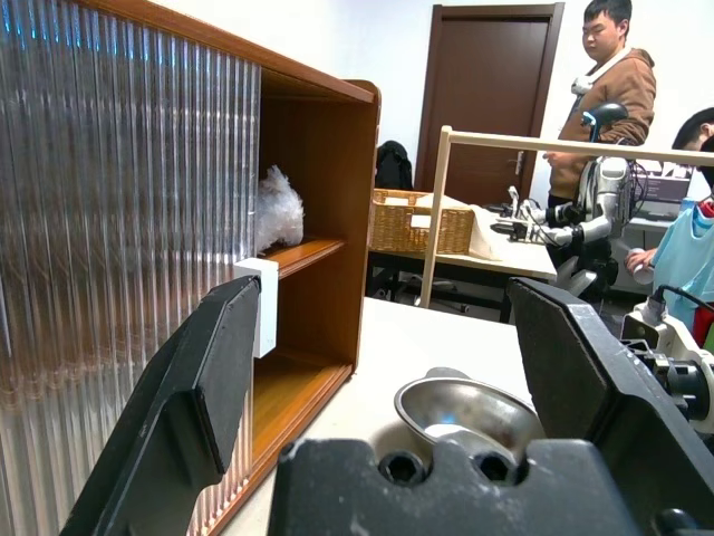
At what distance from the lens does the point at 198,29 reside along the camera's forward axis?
213 millimetres

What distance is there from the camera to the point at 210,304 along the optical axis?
0.09m

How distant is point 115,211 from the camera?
19.9cm

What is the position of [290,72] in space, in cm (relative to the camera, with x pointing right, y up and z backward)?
(-4.5, 13.3, -29.4)

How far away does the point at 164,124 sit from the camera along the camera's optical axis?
0.21 m

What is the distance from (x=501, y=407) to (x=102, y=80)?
39.7cm

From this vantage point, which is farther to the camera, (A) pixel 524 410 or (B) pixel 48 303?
(A) pixel 524 410

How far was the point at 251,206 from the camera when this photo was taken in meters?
0.28

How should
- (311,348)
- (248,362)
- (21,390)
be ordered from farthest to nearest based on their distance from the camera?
(311,348)
(21,390)
(248,362)

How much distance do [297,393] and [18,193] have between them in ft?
1.12

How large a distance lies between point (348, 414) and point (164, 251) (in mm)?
287

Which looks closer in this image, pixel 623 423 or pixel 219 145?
pixel 623 423

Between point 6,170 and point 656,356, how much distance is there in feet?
1.53

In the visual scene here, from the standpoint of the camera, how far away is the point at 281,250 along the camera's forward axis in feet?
1.35

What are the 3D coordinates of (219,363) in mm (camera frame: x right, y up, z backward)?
(-25, -17, -79)

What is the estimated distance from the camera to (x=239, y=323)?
3.69 inches

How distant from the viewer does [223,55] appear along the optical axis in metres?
0.23

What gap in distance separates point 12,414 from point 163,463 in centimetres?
15.4

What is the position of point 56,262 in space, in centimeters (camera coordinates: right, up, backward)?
(-12.3, 0.3, -17.7)

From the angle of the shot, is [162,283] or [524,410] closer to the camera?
[162,283]

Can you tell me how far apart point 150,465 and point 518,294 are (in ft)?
0.28

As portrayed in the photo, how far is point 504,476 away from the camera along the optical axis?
0.199ft

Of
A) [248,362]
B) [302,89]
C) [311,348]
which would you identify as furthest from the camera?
[311,348]
